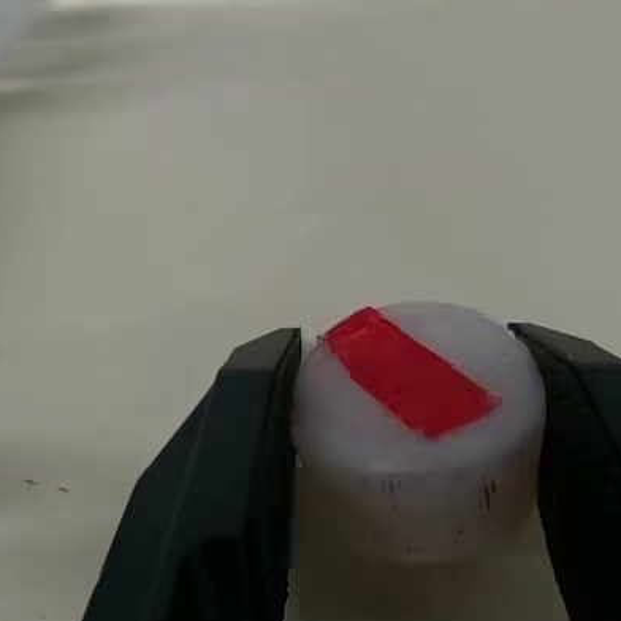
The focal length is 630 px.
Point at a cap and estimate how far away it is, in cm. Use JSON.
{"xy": [415, 425], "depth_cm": 7.6}
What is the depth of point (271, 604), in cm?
6.9
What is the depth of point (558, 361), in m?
0.079
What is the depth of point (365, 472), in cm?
7.5
